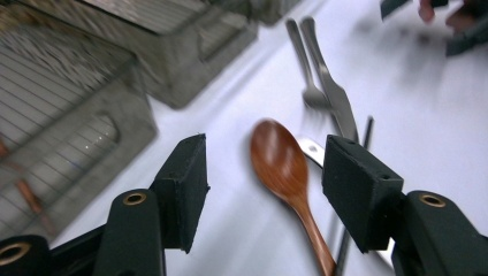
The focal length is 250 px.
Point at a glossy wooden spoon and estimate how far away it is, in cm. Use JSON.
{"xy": [280, 158], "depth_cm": 19.3}
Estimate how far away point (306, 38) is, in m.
0.31
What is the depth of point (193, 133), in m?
0.22
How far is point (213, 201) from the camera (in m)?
0.18
